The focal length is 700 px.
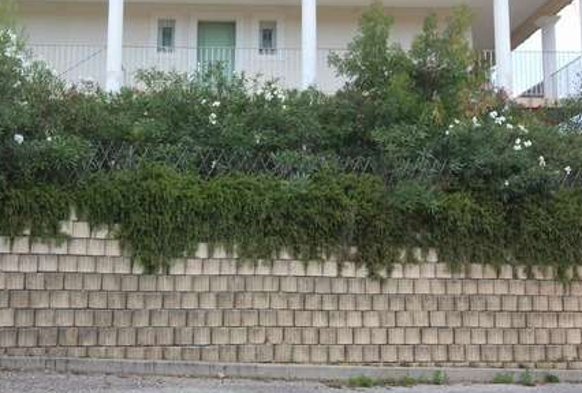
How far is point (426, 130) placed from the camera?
7.99m

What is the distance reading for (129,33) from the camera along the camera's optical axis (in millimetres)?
13109

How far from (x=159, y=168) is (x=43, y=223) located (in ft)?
4.25

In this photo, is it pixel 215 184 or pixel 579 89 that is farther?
pixel 579 89

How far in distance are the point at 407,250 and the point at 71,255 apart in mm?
3571

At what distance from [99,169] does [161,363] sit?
2.10 meters

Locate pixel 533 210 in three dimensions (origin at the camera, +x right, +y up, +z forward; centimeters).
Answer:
(269, -16, 805)

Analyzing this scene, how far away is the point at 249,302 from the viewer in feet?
23.6

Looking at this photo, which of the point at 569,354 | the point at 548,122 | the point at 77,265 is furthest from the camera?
the point at 548,122

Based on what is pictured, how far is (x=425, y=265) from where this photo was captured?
7737mm

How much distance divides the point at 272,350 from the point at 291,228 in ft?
4.20

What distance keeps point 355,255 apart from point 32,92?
3.84m

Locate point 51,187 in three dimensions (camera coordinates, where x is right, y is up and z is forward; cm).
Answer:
(-242, 9, 684)

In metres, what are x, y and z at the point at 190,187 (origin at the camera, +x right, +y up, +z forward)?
(-1.05, 0.09, 7.18)

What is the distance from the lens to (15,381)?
5.77m

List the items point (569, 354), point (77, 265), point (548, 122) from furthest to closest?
point (548, 122)
point (569, 354)
point (77, 265)

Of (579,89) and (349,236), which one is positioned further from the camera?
(579,89)

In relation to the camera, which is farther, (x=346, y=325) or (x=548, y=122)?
(x=548, y=122)

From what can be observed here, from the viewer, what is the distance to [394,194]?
7579 mm

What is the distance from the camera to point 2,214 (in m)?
6.58

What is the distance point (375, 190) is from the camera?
7.65m

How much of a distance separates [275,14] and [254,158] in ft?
21.2

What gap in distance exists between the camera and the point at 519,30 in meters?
15.1
